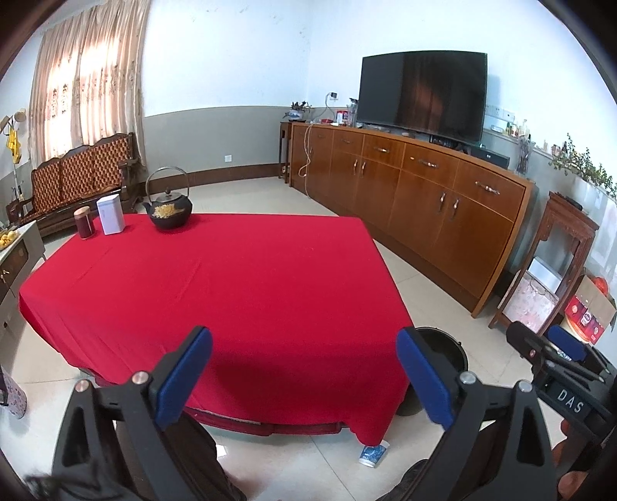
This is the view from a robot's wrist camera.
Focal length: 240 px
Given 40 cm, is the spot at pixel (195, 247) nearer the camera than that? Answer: no
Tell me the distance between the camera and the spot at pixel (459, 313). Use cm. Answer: 103.6 cm from the camera.
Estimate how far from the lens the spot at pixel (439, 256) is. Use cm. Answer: Roughly 117.3 cm from the viewpoint.
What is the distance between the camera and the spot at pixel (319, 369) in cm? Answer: Estimated at 36.0 cm.
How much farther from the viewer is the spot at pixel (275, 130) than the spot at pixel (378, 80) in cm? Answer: Close to 123.2 cm.
